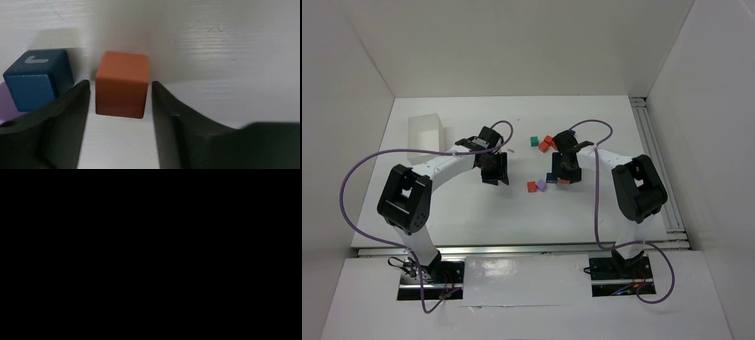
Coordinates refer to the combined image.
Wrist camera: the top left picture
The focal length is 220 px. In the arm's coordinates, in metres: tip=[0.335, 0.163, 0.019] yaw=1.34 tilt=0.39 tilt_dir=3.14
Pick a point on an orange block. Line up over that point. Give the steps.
Orange block: pixel (122, 84)
Spot straight below the gripper: (120, 85)
Offset right in the image ≈ 0.005 m
Offset up in the image ≈ 0.019 m
Image right, in the arm's axes = (cos(yaw), sin(yaw)) = (cos(1.34), sin(1.34)) = (0.229, 0.973)
Image up, in the arm's axes = (-sin(yaw), cos(yaw)) = (-0.973, 0.229)
Move = offset right · image right + offset up · image up = 0.005 · (0.229, 0.973) + 0.019 · (-0.973, 0.229) = (-0.017, 0.009) m
Target = tip + move = (0.335, 0.163) + (-0.017, 0.009) = (0.318, 0.172) m
Distance to move = √((-0.017)² + 0.009²) = 0.019 m
Lined up to begin with (within 0.02 m)? 0.019 < 0.02, so yes
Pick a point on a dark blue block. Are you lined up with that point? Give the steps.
Dark blue block: pixel (38, 78)
Spot straight below the gripper: (120, 85)
Offset right in the image ≈ -0.043 m
Offset up in the image ≈ 0.020 m
Image right, in the arm's axes = (cos(yaw), sin(yaw)) = (cos(1.34), sin(1.34)) = (0.229, 0.973)
Image up, in the arm's axes = (-sin(yaw), cos(yaw)) = (-0.973, 0.229)
Move = offset right · image right + offset up · image up = -0.043 · (0.229, 0.973) + 0.020 · (-0.973, 0.229) = (-0.029, -0.037) m
Target = tip + move = (0.335, 0.163) + (-0.029, -0.037) = (0.306, 0.126) m
Distance to move = √((-0.029)² + (-0.037)²) = 0.047 m
Lined up (within 0.02 m)? 0.047 ≥ 0.02, so no
